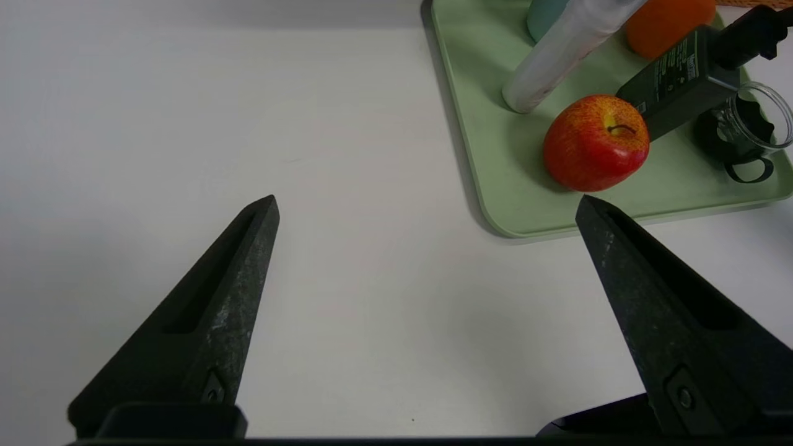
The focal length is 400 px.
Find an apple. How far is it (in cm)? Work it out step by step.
Position in the image: (596, 146)
Edges: (570, 106), (620, 182)
Span in the image = sqrt((620 - 570)^2 + (182 - 106)^2) = 91 px
Real span ≈ 7.4 cm
Depth = focal length * real span / span in the image = 400 * 7.4 / 91 = 32.5 cm
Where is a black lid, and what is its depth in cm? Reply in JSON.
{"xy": [750, 38], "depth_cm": 29.2}
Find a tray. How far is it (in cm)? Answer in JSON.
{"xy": [681, 184], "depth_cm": 40.3}
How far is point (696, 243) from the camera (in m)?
0.39
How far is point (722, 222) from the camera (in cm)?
40.2
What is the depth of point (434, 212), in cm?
33.7
